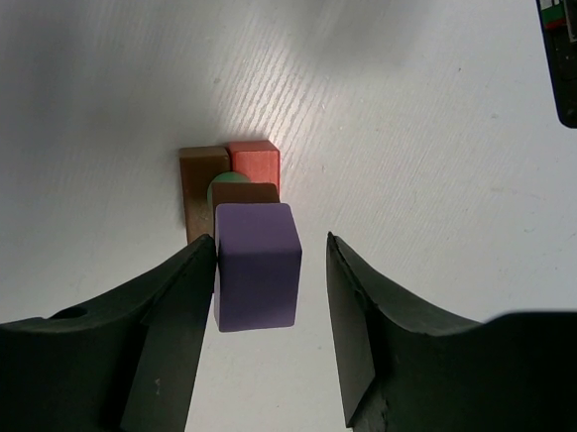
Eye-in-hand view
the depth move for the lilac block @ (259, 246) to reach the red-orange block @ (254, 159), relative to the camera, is farther
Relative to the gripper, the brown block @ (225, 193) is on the left.
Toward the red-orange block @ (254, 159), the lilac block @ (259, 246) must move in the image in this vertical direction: up.
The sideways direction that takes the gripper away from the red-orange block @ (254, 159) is right.
